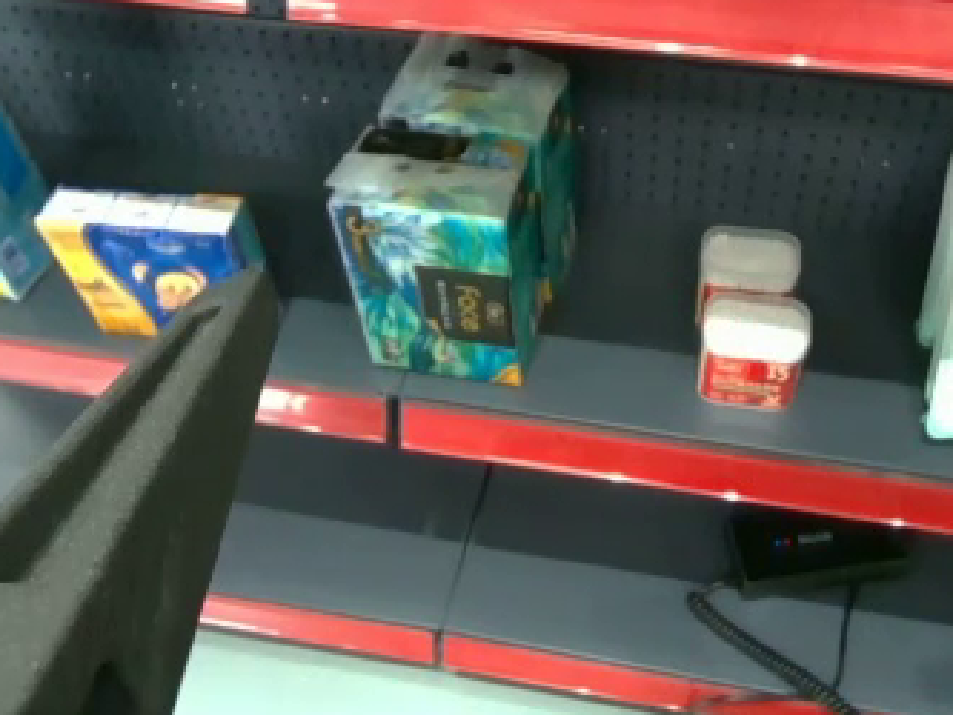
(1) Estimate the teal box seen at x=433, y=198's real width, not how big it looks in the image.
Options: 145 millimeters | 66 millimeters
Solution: 145 millimeters
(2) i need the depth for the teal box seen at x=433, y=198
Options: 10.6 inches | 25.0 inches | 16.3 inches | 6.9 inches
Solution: 25.0 inches
